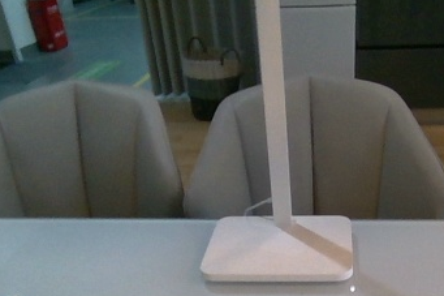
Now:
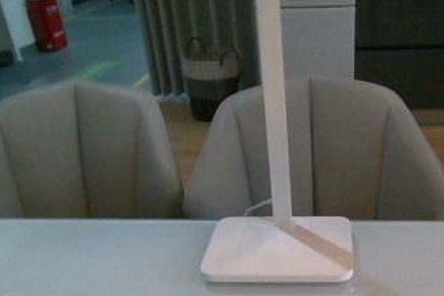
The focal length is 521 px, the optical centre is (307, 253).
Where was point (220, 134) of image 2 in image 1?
[220, 134]
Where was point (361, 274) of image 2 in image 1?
[361, 273]
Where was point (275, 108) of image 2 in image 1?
[275, 107]
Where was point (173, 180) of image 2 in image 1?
[173, 179]
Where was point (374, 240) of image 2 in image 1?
[374, 239]
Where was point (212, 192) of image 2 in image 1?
[213, 191]
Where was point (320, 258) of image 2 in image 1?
[321, 258]
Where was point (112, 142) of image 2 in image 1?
[112, 142]
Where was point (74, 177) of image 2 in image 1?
[75, 177]
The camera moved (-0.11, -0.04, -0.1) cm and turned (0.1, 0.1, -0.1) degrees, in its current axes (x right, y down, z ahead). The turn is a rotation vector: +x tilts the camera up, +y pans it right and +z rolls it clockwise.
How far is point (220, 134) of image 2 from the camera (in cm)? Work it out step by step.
Same point in image 1: (220, 134)
Lens distortion: small
With the camera's turn undone = (220, 134) rotated by (-0.1, -0.1, 0.1) degrees = (219, 135)
Disparity in x = 219 − 220 = -1 px, too small to triangulate
Depth by eye ≈ 100.6 cm
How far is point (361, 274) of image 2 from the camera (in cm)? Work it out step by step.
Same point in image 1: (361, 273)
Lens distortion: small
With the camera's turn undone = (361, 273) rotated by (-0.1, -0.1, 0.1) degrees = (360, 274)
Disparity in x = 360 − 361 = -1 px, too small to triangulate
Depth by eye ≈ 76.4 cm
